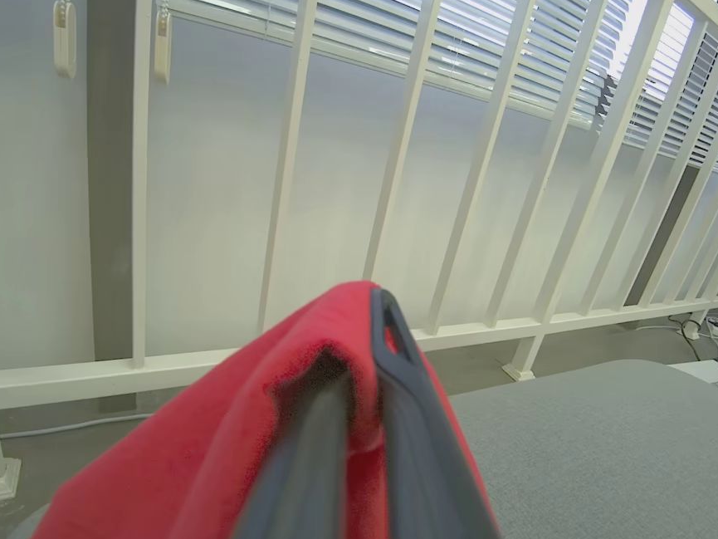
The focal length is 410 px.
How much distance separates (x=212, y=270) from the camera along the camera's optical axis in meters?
0.818

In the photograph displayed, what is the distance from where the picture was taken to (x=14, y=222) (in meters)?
0.639

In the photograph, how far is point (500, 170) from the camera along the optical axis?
0.846 metres

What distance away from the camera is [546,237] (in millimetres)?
962

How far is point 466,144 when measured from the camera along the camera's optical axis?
0.863 meters

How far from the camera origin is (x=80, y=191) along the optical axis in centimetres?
67.1

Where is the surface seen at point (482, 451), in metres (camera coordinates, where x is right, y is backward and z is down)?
(0.123, -0.407, 0.182)

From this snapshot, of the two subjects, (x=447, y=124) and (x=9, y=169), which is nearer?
(x=9, y=169)

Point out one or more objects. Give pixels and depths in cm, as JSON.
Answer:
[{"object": "seat", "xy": [608, 453], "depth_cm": 44.5}]

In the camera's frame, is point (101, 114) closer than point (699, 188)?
Yes

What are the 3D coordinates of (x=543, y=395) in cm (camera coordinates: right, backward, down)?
(23.7, -52.8, 16.3)

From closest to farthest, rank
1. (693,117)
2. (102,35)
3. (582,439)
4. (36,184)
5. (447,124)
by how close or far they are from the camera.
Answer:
(582,439), (102,35), (36,184), (447,124), (693,117)

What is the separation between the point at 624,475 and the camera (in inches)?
16.39

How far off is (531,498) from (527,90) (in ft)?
2.483

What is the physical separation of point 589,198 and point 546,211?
100 millimetres

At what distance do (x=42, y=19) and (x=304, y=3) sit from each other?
395 mm

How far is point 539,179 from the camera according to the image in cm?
82.4

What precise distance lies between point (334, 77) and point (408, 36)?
169 millimetres
